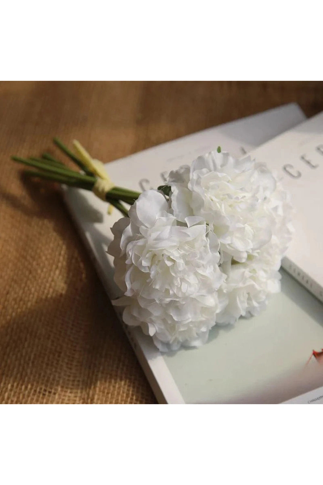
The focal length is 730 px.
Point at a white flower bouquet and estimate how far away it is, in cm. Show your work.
Location: (189, 242)
Edges: (13, 157), (278, 279)
Apparent size = √((278 − 13)² + (279 − 157)²) = 292 px
Real size ≈ 20.0 cm
Distance from the camera = focal length × real size / apparent size = 730 × 20.0 / 292 = 50.0 cm
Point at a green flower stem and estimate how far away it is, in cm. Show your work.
Location: (55, 170)
Edges: (11, 157), (95, 181)
Apparent size = √((95 − 11)² + (181 − 157)²) = 87 px
Real size ≈ 7.7 cm
Distance from the camera = focal length × real size / apparent size = 730 × 7.7 / 87 = 64.6 cm
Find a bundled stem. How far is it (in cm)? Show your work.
Location: (74, 177)
Edges: (11, 156), (133, 201)
Apparent size = √((133 − 11)² + (201 − 156)²) = 130 px
Real size ≈ 11.6 cm
Distance from the camera = focal length × real size / apparent size = 730 × 11.6 / 130 = 65.1 cm
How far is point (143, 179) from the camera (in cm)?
65.1
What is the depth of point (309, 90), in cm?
73.5
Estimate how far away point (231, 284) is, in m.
0.507
